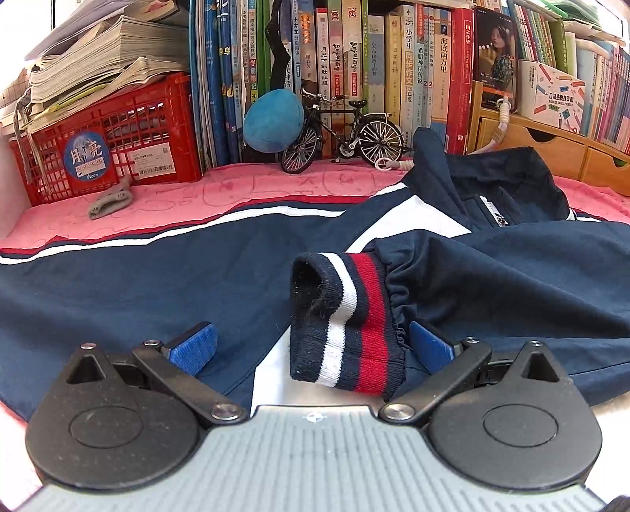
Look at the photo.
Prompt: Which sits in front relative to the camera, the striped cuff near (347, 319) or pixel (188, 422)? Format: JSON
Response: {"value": "pixel (188, 422)"}

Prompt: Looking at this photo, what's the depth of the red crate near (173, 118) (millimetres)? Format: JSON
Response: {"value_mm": 287}

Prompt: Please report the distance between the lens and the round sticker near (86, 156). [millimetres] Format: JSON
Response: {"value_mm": 306}

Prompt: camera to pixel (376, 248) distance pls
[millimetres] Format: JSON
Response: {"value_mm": 156}

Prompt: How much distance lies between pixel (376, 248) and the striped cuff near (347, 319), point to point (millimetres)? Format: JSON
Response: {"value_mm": 49}

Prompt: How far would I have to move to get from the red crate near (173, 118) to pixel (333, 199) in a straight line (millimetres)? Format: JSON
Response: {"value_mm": 216}

